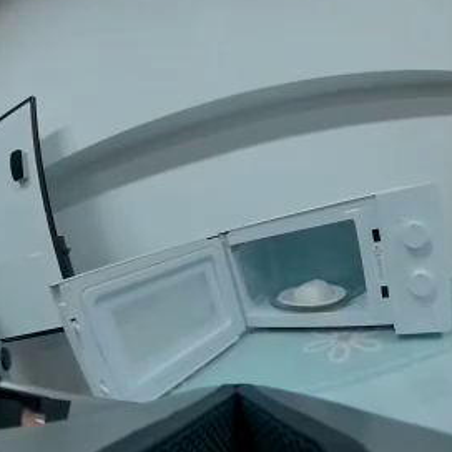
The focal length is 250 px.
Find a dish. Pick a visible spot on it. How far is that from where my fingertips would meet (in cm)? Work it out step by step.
Where the fingertips would meet: pixel (218, 374), depth ≈ 10.7 cm
Dish: pixel (313, 296), depth ≈ 51.9 cm
Ahead = object depth − fingertip depth = 51.9 − 10.7 = 41.2 cm
Right of the fingertips ≈ 17.7 cm
Down from the fingertips ≈ 3.3 cm
Distance = √(ahead² + right² + down²) = √(41.2² + 17.7² + 3.3²) = 45.0 cm
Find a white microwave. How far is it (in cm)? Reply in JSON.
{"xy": [417, 266], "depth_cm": 33.5}
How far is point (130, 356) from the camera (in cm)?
39.0
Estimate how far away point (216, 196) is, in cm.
98.4
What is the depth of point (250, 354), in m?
0.500
